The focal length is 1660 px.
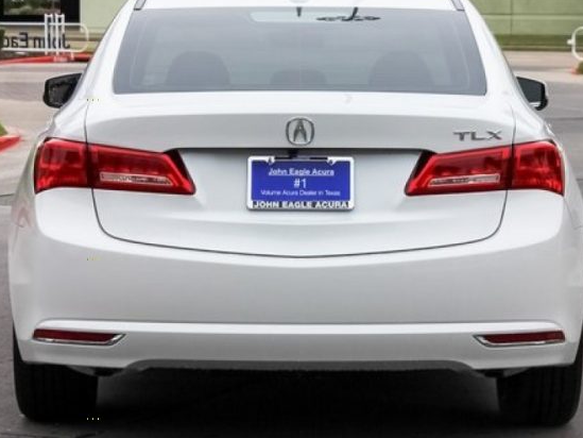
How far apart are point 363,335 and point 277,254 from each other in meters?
0.37

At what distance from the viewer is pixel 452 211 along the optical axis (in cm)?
526

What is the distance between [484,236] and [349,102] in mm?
606

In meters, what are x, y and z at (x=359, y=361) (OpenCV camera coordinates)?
(0.21, 0.45, 5.21)

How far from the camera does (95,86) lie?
5730mm

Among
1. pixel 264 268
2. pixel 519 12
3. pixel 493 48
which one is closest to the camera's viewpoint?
pixel 264 268

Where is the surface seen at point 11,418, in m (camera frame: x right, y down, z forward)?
(-1.03, 0.73, 6.09)

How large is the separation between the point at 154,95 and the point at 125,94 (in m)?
0.13

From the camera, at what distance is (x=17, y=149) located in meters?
17.2

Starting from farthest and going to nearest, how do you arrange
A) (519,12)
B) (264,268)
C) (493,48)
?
(519,12), (493,48), (264,268)

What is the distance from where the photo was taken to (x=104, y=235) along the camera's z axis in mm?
5281

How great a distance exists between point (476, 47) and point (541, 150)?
2.58ft

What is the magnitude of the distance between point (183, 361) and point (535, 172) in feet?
4.22

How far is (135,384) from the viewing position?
263 inches

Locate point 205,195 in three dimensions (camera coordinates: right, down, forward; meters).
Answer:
(-0.27, -0.08, 5.23)

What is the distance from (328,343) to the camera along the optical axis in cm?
516

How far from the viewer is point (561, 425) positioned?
6006 millimetres

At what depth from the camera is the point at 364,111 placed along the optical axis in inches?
207

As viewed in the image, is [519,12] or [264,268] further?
[519,12]

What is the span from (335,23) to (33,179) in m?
1.39

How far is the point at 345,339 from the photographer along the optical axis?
5.16 metres

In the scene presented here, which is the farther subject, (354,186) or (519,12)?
(519,12)
